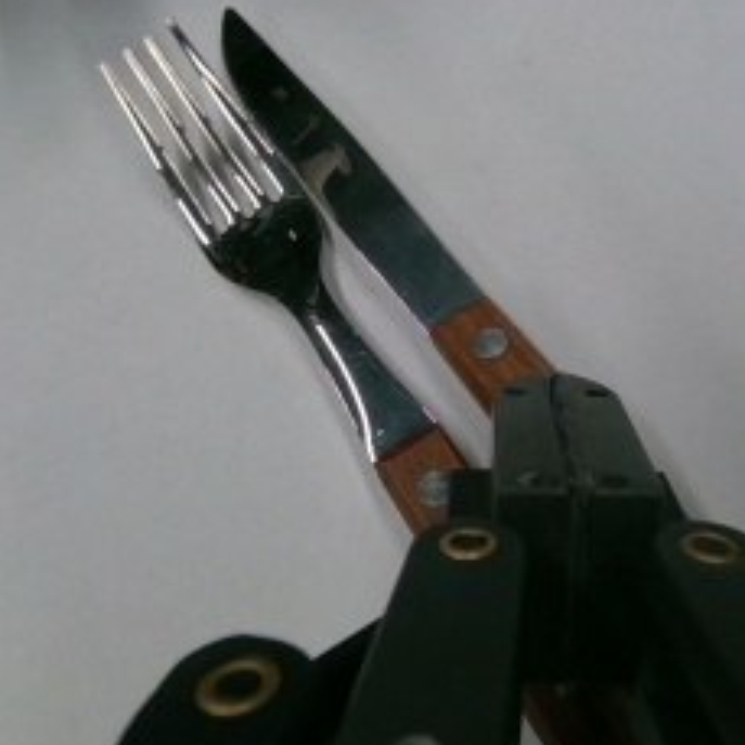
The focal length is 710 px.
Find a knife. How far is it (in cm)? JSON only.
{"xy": [489, 352], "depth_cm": 10.8}
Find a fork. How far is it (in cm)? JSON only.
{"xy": [261, 229], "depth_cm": 14.4}
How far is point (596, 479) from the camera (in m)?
0.075
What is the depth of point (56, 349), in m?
0.140
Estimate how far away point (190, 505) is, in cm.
12.3
